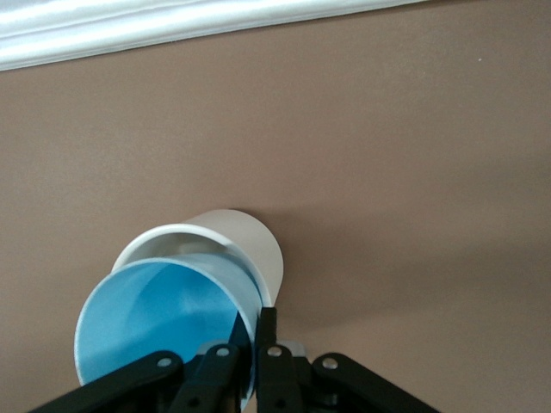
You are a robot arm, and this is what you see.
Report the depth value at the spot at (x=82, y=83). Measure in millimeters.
~256 mm
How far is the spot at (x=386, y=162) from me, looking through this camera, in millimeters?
~229 mm
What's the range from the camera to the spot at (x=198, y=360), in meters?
~0.121 m
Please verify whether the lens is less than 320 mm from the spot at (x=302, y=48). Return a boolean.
True
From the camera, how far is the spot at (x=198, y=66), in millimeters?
~240 mm
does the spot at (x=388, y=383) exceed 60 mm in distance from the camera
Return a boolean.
True
